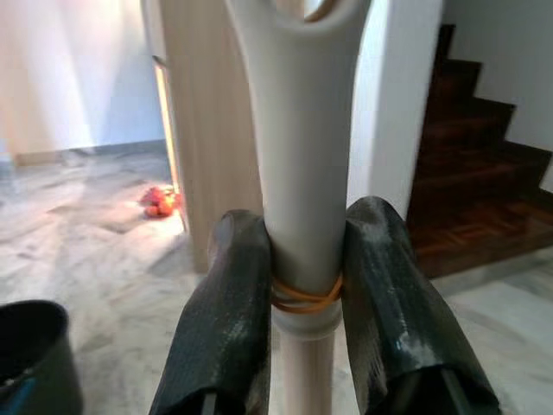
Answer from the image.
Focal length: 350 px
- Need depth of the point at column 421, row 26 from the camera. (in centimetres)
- ~84.7 cm
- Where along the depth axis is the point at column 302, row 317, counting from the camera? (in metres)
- ~0.093 m
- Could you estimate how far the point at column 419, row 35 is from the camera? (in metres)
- ~0.853 m
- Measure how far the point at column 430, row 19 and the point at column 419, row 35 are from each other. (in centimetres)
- ~4.5 cm
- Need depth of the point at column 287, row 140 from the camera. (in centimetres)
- ~6.9 cm
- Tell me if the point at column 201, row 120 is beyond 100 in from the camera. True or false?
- False
